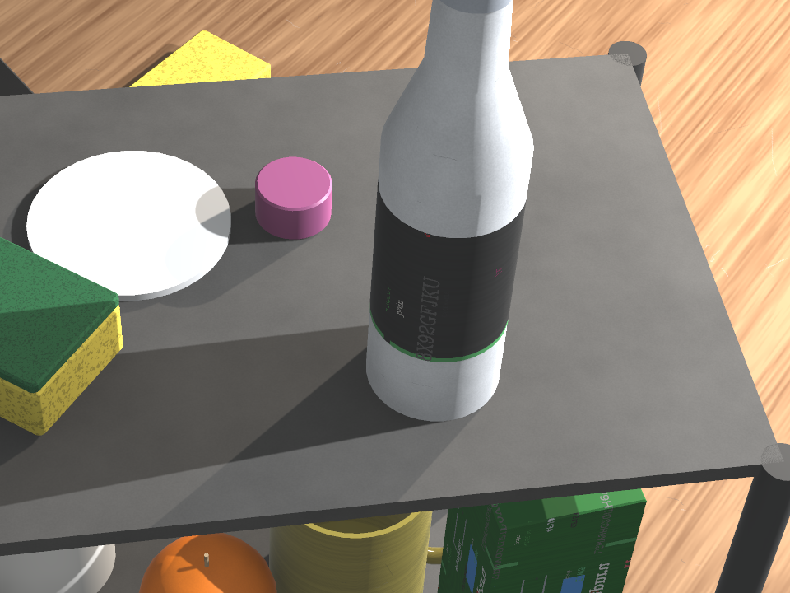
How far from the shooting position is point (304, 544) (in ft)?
3.216

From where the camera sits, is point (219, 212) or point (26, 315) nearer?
point (26, 315)

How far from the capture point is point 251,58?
1.367 metres

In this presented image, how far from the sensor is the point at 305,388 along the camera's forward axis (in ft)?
2.617

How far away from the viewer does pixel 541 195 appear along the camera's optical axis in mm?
888

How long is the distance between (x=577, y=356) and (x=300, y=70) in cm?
63.5

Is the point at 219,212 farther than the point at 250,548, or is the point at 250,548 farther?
the point at 250,548

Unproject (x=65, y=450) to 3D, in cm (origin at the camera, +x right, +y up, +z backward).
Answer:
(-14.0, -6.6, -76.8)

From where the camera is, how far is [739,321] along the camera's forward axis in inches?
49.17

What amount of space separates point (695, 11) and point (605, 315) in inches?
27.56

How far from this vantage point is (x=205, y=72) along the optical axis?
4.440 feet

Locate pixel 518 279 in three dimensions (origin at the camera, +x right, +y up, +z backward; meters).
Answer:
(0.058, 0.008, -0.849)

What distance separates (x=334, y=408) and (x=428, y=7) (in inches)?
28.70

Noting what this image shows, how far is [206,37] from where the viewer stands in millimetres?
1381

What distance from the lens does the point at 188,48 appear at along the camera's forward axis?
4.499 ft

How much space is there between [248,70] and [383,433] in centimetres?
62.7

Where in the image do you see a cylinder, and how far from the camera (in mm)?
(293,198), 847 mm

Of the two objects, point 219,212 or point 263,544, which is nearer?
point 219,212
